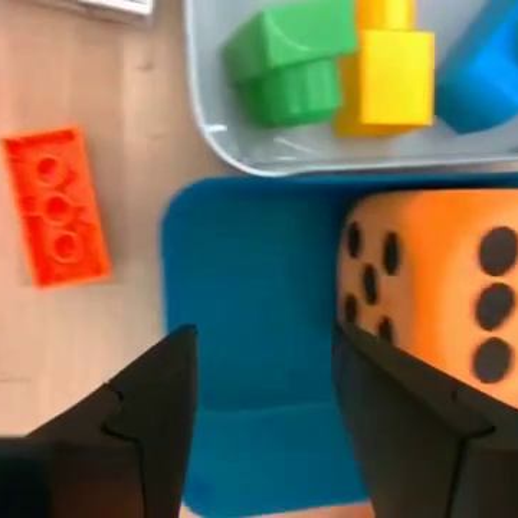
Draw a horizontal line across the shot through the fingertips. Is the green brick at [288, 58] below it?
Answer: no
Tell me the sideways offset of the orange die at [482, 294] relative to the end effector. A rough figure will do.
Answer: 8 cm to the right
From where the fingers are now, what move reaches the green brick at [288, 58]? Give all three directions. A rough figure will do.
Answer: 1 cm to the right, 6 cm up, 7 cm forward
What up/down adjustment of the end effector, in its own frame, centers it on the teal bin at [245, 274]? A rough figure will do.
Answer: 3 cm down
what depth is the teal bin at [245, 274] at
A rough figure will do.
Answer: around 23 cm
